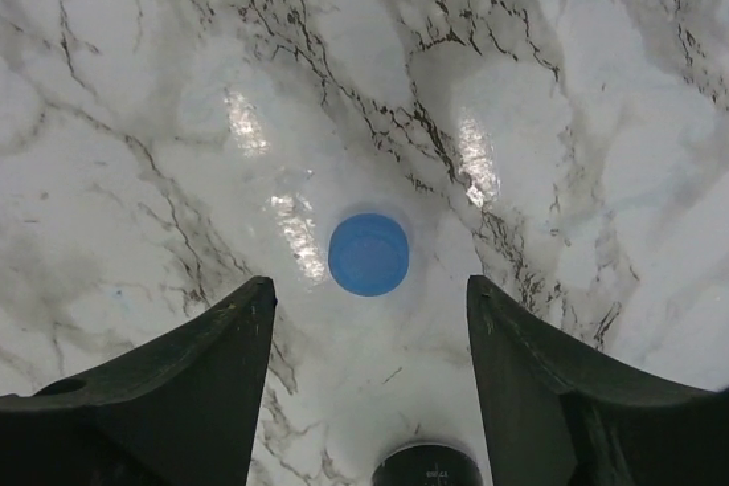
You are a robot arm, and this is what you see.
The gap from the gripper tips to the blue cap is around six centimetres.
